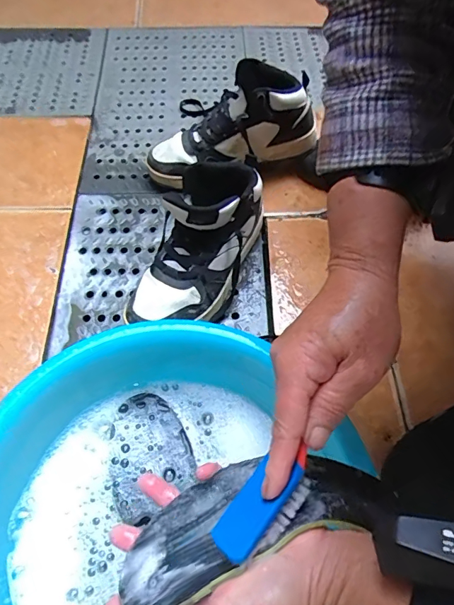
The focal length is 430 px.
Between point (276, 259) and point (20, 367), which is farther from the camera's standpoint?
point (276, 259)

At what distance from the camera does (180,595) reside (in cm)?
28.5

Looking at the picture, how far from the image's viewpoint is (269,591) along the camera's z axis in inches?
10.28

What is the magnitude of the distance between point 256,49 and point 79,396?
71.4cm

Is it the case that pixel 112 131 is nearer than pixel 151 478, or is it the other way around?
pixel 151 478

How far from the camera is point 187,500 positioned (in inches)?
13.51

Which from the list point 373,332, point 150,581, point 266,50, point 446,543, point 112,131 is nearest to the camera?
point 446,543

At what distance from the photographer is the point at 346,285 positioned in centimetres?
28.5

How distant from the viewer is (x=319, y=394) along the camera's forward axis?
0.28 meters

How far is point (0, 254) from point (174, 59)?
1.492 feet

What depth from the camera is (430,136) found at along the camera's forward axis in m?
0.28

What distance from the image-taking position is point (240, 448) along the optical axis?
45.0 cm

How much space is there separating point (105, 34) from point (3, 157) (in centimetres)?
29.2

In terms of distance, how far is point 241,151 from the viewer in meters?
0.63

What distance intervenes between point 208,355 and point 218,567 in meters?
0.20

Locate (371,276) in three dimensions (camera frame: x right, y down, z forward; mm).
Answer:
(94, -17, 281)

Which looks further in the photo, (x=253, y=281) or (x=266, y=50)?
(x=266, y=50)

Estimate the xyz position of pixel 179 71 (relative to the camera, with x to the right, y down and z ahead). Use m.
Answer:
(-0.083, -0.401, 0.753)

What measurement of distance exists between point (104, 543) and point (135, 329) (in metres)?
0.20

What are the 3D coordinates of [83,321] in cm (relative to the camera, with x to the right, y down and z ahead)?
(-18.9, 2.5, 57.3)

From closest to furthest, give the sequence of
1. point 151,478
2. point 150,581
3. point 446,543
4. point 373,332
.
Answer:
point 446,543, point 373,332, point 150,581, point 151,478

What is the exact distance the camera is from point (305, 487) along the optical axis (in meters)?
0.29

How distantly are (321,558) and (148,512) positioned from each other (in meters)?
0.20
